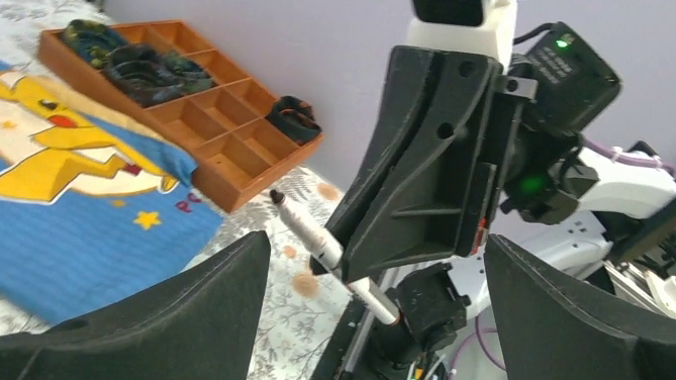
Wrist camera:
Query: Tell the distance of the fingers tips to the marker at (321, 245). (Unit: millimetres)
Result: 21 millimetres
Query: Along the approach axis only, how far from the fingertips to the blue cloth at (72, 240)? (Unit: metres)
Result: 0.159 metres
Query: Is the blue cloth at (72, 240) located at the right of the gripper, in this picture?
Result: Nope
